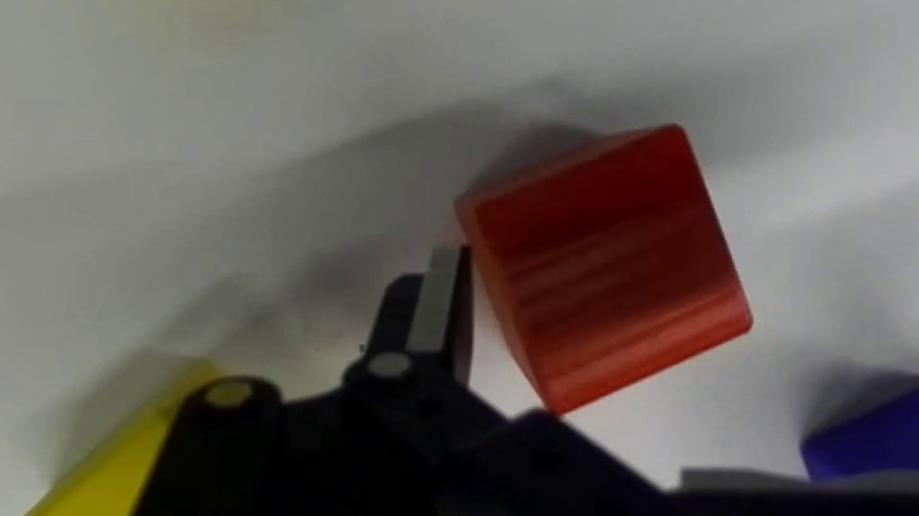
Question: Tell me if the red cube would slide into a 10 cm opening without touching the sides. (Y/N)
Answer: Y

